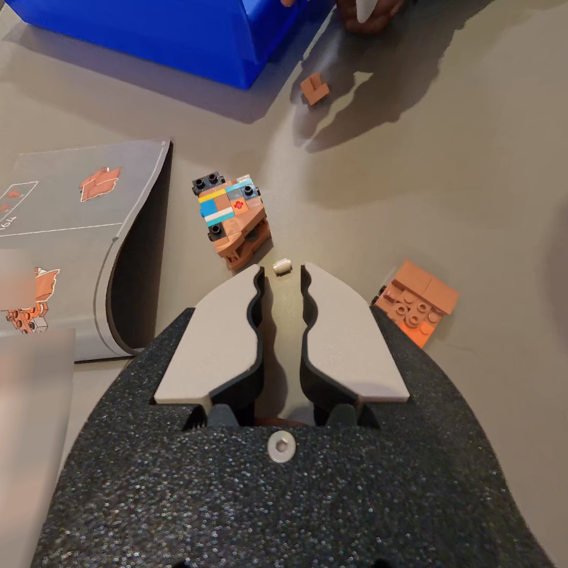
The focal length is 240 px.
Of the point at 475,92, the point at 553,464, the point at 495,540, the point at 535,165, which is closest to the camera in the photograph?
the point at 495,540

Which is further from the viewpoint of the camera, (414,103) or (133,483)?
(414,103)

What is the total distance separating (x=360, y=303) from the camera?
96 mm

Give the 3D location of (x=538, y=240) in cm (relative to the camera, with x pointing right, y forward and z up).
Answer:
(15.6, 14.6, 2.7)

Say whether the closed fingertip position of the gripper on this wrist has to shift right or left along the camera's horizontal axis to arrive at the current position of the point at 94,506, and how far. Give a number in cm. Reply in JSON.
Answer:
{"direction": "left", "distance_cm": 3.3}

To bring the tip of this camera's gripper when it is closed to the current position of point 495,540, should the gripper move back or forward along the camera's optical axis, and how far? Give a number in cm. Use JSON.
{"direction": "back", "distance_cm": 10.6}

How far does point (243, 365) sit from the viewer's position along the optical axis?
0.07m

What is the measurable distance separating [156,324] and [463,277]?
0.626ft

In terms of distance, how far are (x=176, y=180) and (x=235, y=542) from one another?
0.20m

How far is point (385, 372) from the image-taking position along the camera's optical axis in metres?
0.07

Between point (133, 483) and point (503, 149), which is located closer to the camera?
point (133, 483)

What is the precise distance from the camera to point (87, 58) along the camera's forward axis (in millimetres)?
224

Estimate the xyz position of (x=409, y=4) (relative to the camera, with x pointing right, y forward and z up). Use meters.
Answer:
(0.111, 0.210, 0.246)

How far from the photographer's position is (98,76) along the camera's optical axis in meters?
0.22

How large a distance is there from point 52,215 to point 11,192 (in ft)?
0.21

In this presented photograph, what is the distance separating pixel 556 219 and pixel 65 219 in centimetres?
30.5

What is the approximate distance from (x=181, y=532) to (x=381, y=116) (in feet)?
0.78

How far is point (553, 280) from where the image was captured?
0.14 metres

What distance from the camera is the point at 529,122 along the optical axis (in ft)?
0.55

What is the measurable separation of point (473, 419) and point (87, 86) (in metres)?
0.34

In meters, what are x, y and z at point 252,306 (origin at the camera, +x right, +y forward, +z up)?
(-0.013, 0.096, -0.009)

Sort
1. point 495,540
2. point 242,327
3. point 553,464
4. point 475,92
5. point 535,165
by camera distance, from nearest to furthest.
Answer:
1. point 495,540
2. point 242,327
3. point 553,464
4. point 535,165
5. point 475,92

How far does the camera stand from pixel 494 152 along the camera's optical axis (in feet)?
0.54

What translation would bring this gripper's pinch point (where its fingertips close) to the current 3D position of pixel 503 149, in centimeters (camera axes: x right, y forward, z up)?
(15.2, 2.0, 8.3)

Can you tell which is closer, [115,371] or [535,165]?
[115,371]

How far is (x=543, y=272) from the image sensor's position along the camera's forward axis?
14.1 cm

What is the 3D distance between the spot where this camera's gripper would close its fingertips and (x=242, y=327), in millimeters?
66
